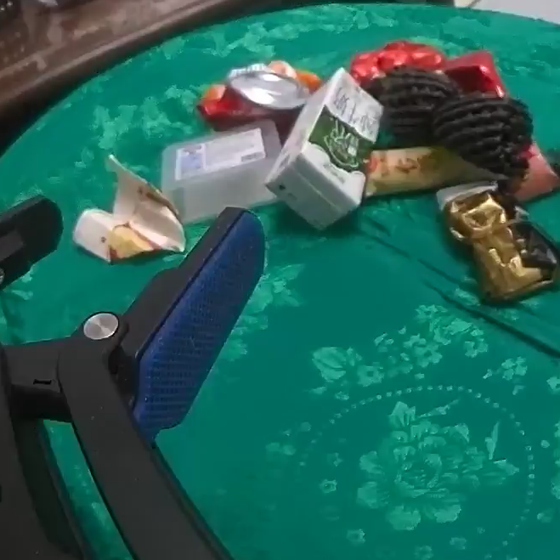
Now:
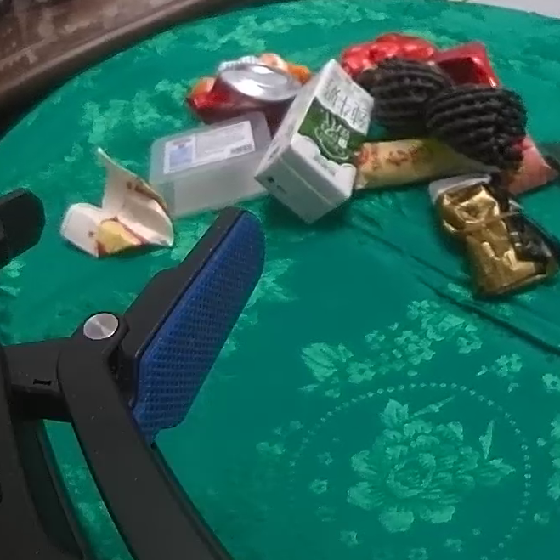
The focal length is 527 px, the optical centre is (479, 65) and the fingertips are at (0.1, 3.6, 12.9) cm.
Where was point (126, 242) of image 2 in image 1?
[138, 248]
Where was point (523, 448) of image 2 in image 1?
[528, 449]
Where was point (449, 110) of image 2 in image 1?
[457, 118]
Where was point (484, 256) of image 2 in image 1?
[491, 262]
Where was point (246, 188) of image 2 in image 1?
[256, 194]
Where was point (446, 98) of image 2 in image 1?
[454, 107]
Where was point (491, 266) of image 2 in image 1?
[498, 272]
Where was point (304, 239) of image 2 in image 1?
[314, 245]
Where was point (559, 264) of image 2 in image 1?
out of view
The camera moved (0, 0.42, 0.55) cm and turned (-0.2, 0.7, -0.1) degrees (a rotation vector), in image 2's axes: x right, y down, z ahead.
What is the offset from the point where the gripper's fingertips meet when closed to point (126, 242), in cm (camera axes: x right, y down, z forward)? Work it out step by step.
Same point in image 1: (138, 248)
Lens distortion: too large to triangulate
Estimated depth ≈ 25.6 cm
Right of the camera ≈ -21.7 cm
Down from the camera ≈ 10.9 cm
From the fingertips = (right, down, depth) - fingertips = (-21.7, 10.9, 25.6) - (0.1, 3.6, 12.9) = (-21.8, 7.3, 12.7) cm
Between the fingers? no
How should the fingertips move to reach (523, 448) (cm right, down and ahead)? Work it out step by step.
Same point in image 1: (528, 449)
Lens distortion: too large to triangulate
Estimated depth ≈ 17.8 cm
Right of the camera ≈ 1.9 cm
Down from the camera ≈ 16.1 cm
From the fingertips = (right, down, depth) - fingertips = (1.9, 16.1, 17.8) - (0.1, 3.6, 12.9) = (1.8, 12.5, 4.9) cm
Between the fingers? no
